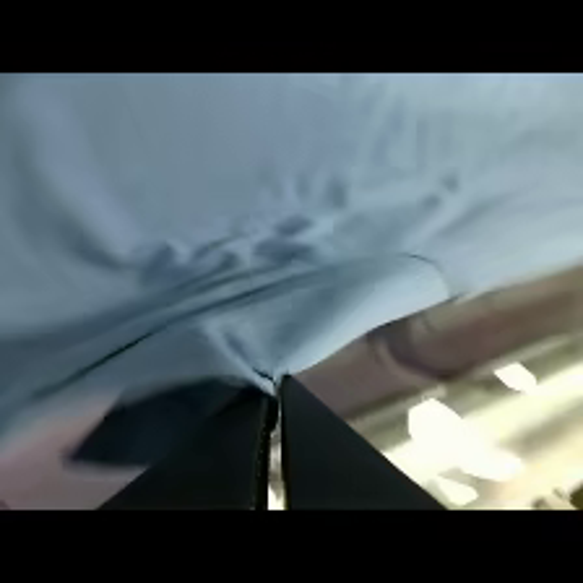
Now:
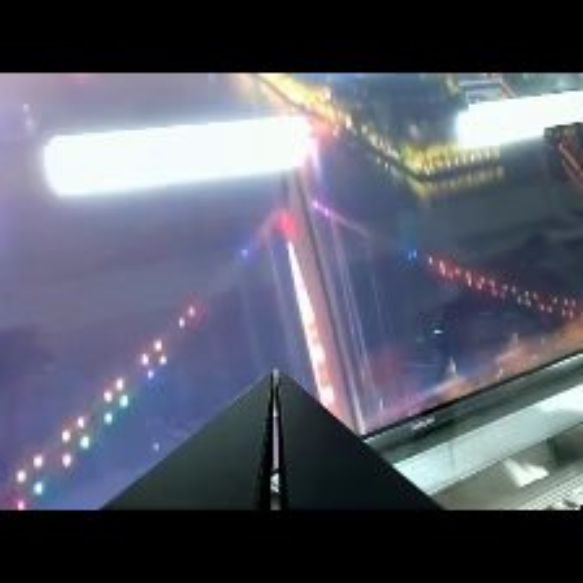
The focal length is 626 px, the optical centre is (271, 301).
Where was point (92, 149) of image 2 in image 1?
out of view
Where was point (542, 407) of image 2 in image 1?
[550, 384]
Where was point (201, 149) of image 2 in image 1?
out of view
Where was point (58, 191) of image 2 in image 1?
out of view
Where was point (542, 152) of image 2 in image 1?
out of view
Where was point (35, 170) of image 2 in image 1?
out of view
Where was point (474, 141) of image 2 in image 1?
out of view
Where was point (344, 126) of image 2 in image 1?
out of view
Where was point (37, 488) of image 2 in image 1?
out of view
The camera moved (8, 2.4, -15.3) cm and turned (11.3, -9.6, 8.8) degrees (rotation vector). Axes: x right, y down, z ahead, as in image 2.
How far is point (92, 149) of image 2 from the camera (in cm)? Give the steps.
In image 1: out of view, so can't triangulate
Depth by eye: about 44.5 cm
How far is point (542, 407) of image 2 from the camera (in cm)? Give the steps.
In image 1: (550, 384)
Lens distortion: small
With the camera's turn undone = (550, 384) rotated by (-11.3, 9.6, -8.8) degrees = (725, 470)
Parallax in x = 725 - 542 = 183 px
Pixels from centre = 725 - 271 = 454 px
Depth = (focal length * move right - pixels from centre * move ahead) / parallax = (626 * 8 - 454 * (-15.3)) / 183 = (5008 - (-6946.2)) / 183 = 11954.2 / 183 = 65.3 cm
